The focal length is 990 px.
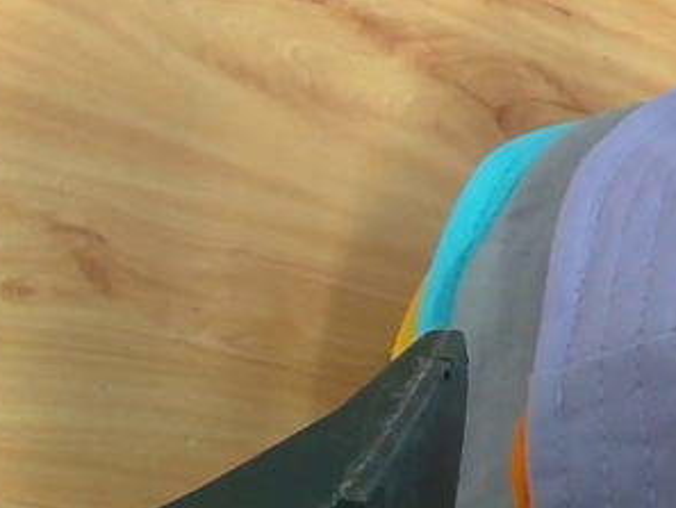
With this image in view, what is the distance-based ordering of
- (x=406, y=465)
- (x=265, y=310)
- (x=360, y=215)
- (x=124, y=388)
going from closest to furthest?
(x=406, y=465) → (x=124, y=388) → (x=265, y=310) → (x=360, y=215)

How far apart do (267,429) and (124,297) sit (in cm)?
5.6

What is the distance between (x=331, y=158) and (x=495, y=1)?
0.105 m

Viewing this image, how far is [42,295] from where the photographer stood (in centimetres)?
29.4

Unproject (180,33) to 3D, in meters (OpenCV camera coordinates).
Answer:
(-0.047, -0.070, 0.331)

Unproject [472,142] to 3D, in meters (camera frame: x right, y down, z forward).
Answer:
(0.050, -0.042, 0.366)

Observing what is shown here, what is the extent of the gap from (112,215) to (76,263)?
18mm

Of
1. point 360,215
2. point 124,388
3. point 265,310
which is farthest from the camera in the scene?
point 360,215

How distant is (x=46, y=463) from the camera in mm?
282

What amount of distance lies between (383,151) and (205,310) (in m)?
0.085

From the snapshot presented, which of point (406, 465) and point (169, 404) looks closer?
point (406, 465)

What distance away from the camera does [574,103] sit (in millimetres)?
392

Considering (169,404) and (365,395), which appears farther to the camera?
(169,404)

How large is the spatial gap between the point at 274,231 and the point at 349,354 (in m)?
0.046

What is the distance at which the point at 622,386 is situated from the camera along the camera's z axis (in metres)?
0.153

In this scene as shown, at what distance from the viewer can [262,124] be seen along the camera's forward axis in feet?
1.096

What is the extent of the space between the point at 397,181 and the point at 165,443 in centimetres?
11.6

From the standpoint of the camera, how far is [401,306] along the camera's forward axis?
33.5cm

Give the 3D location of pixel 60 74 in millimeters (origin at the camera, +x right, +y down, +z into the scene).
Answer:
(-78, -53, 313)

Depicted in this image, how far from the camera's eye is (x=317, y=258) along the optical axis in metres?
0.328

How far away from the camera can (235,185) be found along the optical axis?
0.324 metres

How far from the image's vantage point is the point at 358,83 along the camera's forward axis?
1.158 ft
